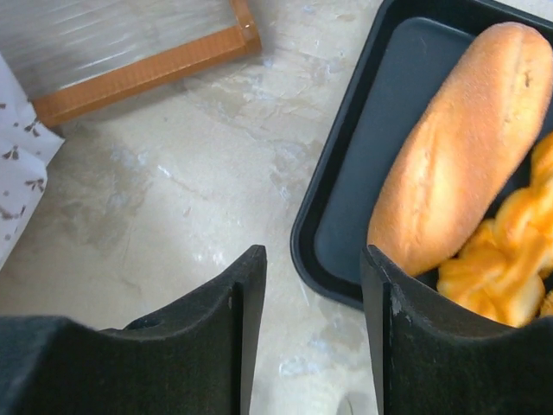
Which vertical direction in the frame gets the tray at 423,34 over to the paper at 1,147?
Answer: Down.
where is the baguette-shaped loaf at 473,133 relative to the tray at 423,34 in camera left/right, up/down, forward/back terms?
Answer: Right by 14mm, down by 90mm, back by 58mm.
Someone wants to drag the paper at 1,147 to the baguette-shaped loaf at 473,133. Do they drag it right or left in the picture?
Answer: Right.
